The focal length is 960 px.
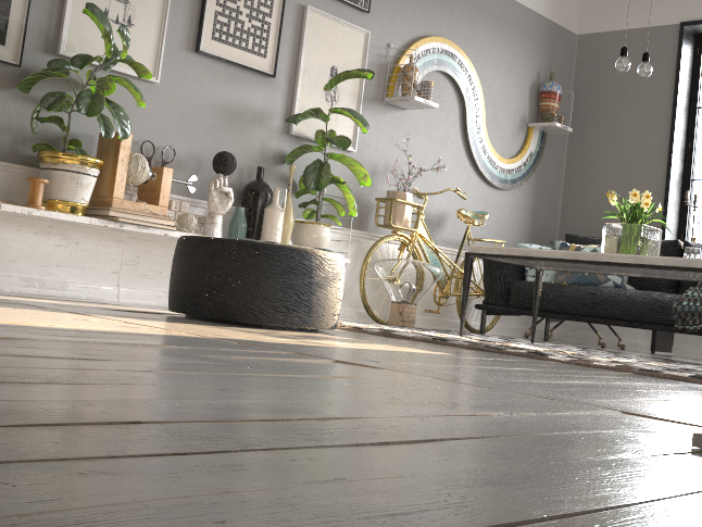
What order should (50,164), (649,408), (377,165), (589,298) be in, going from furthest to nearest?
(377,165) → (589,298) → (50,164) → (649,408)

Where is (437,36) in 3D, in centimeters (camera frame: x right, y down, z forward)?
(62, -162, 677)

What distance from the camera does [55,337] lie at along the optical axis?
215 centimetres

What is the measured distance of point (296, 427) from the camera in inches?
46.7

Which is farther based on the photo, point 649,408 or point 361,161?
point 361,161

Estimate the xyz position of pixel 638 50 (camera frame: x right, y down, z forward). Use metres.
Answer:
(2.35, -1.74, 7.73)

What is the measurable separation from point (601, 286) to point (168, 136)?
2941 millimetres

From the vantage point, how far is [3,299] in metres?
3.69

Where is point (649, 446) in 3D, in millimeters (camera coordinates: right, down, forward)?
(433, 264, 1398)

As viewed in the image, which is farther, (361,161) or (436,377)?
(361,161)

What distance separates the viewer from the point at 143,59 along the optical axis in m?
4.99

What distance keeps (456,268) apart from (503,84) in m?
1.52

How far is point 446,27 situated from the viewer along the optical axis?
683 cm

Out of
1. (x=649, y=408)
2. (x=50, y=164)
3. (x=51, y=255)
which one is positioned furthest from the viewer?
(x=51, y=255)

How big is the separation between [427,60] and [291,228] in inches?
73.8

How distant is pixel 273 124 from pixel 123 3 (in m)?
1.19

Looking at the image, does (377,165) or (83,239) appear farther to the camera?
(377,165)

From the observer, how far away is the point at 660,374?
356 cm

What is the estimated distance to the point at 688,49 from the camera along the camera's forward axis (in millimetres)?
7517

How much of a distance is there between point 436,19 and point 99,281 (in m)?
3.20

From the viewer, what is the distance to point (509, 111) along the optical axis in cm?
747

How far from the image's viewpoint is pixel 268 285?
3773 mm

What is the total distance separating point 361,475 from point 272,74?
4.91 meters
